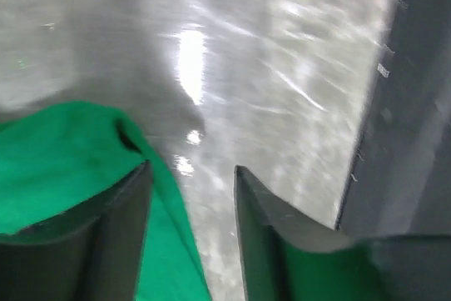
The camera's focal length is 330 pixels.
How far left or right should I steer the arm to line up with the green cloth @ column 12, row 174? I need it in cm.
left by 8.7cm
